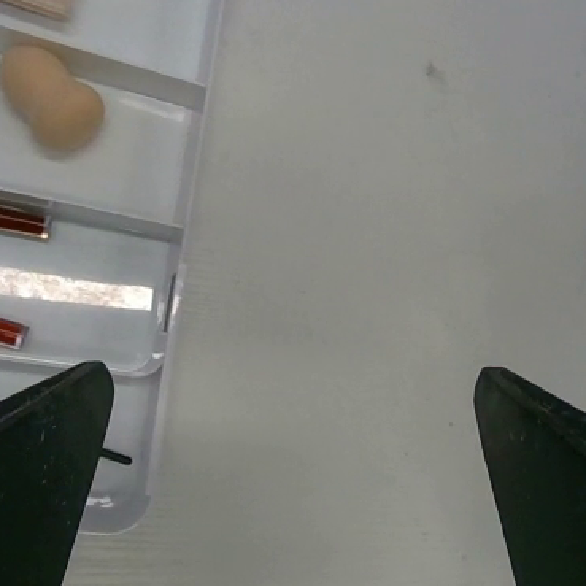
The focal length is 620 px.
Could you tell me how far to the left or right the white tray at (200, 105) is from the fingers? 6.2 cm left
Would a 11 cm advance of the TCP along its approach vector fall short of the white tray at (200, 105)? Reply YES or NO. YES
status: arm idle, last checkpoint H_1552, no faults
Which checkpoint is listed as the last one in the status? H_1552
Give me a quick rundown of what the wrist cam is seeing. A white divided organizer sits along the left side of a pale tabletop, holding a beige peanut-shaped item, some shiny red pieces and a thin black stick. Two dark gripper fingers show at the lower left and right. The rest of the table is mostly bare.
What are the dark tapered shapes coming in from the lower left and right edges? They're the gripper's two fingers.
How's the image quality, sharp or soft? Somewhat soft and a bit grainy
